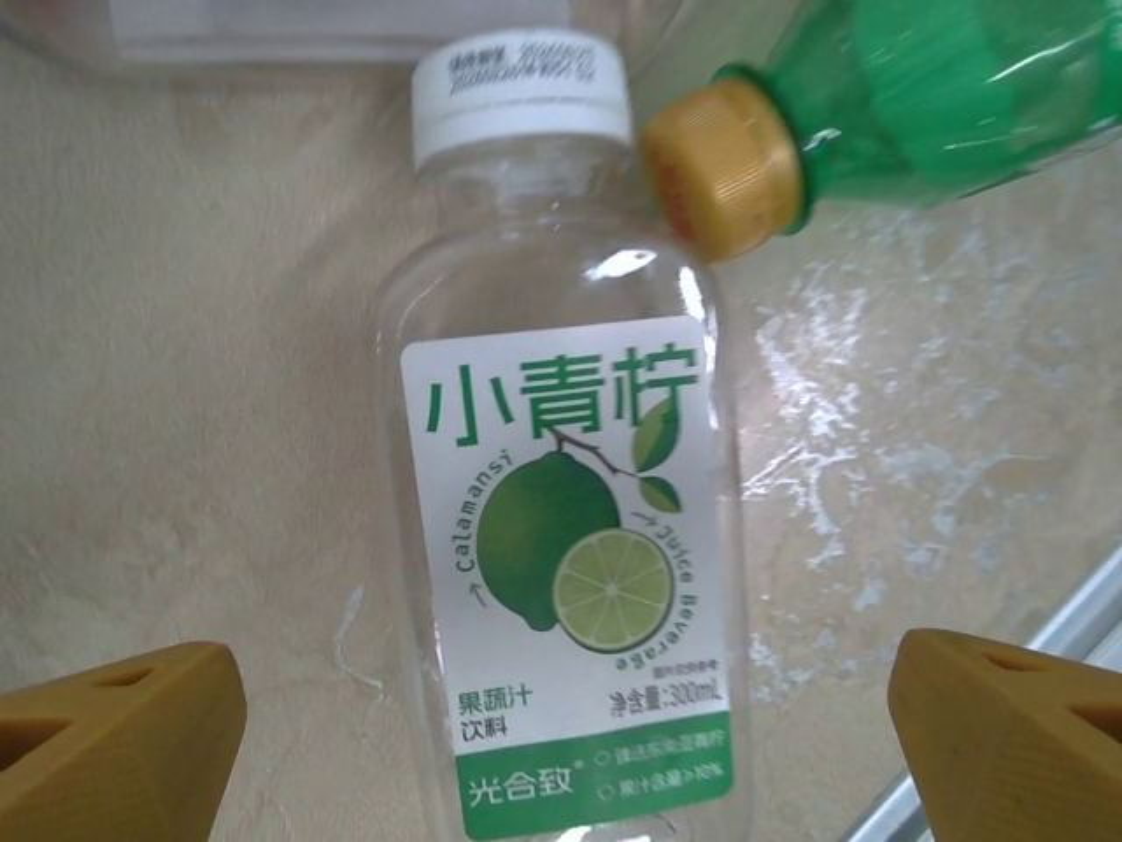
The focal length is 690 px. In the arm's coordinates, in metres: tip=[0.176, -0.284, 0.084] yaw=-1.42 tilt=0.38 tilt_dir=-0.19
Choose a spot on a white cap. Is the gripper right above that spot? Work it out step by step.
White cap: pixel (521, 86)
Where the gripper would land: (538, 595)
Error right in the picture: about -0.003 m
Error up in the picture: about 0.085 m
Picture right, in the arm's axes = (cos(yaw), sin(yaw)) = (cos(-1.42), sin(-1.42)) = (0.150, -0.989)
Picture up, in the arm's axes = (-sin(yaw), cos(yaw)) = (0.989, 0.150)
Move = error right * picture right + error up * picture up = -0.003 * (0.150, -0.989) + 0.085 * (0.989, 0.150) = (0.084, 0.016) m
Goal = tip + move = (0.176, -0.284) + (0.084, 0.016) = (0.260, -0.268) m
Distance to move = sqrt(0.084^2 + 0.016^2) = 0.086 m
Lined up (within 0.02 m)? 0.086 >= 0.02, so no
